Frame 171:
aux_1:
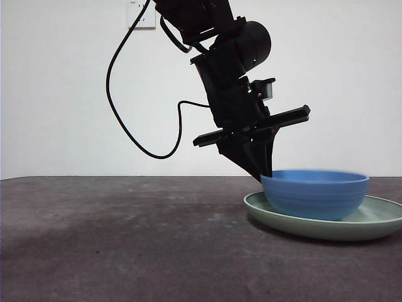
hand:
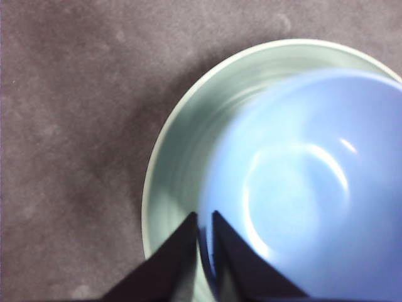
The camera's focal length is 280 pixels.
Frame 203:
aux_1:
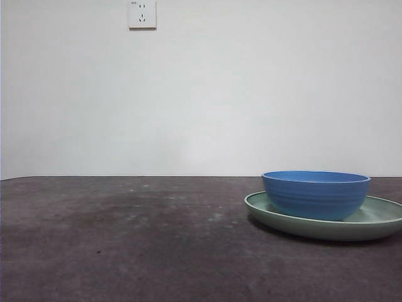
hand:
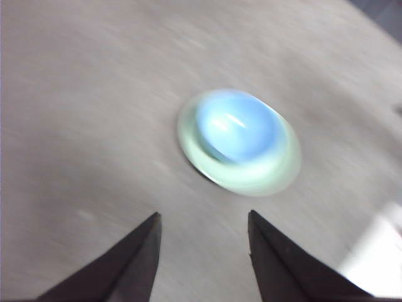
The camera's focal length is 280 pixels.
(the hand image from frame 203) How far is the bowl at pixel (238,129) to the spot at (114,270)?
My estimate is 450 millimeters.
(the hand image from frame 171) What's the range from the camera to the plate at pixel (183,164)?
161 millimeters.
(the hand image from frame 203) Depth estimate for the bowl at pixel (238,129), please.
515 millimeters.
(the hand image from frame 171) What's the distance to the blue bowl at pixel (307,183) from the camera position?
It's about 165 millimeters away.
